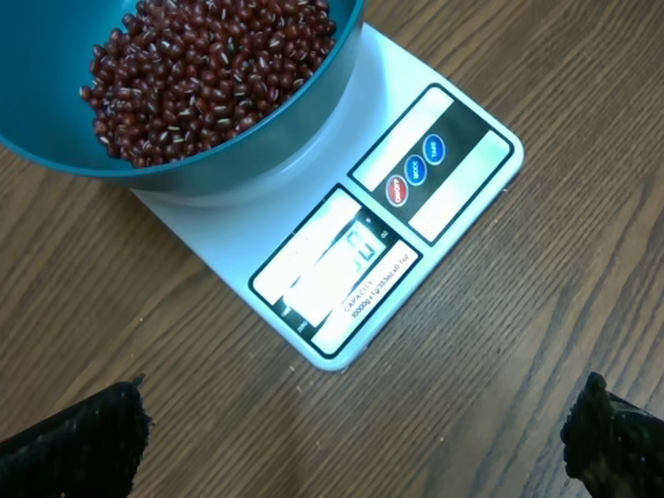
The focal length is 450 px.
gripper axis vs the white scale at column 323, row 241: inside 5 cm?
yes

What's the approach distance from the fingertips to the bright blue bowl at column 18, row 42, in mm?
approximately 144 mm

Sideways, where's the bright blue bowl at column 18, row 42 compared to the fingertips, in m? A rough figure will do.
0.15 m to the left

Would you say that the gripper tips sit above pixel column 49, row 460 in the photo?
yes

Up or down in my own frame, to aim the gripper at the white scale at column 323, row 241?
down

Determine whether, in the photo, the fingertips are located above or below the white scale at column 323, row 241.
below

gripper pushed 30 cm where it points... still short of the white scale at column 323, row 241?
no

